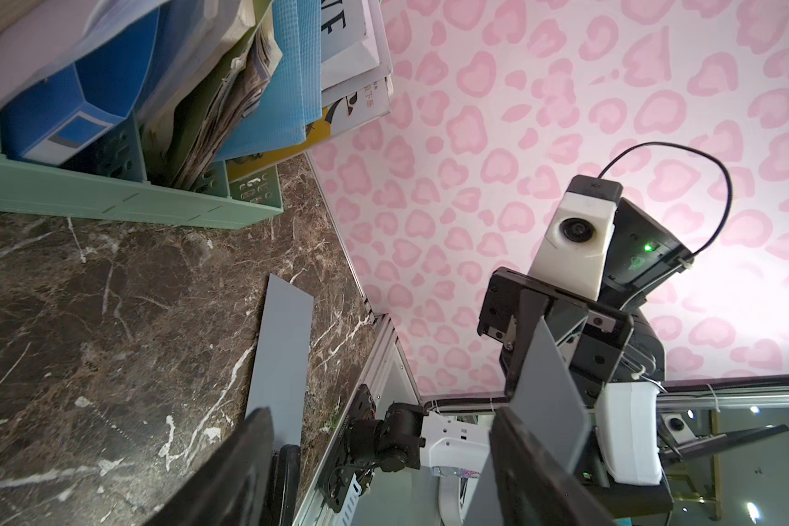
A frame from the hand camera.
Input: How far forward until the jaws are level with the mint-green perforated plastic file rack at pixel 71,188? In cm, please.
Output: 16.1 centimeters
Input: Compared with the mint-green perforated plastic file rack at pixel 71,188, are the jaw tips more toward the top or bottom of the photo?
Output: bottom
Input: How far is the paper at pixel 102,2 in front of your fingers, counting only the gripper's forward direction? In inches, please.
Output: 3.7 inches
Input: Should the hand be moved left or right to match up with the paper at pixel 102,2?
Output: left
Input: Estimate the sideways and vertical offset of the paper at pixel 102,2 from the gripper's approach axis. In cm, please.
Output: 11.6 centimeters to the left, then 11.6 centimeters up
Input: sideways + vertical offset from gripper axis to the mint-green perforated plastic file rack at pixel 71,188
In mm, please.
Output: 230 millimeters to the left, then 22 millimeters up
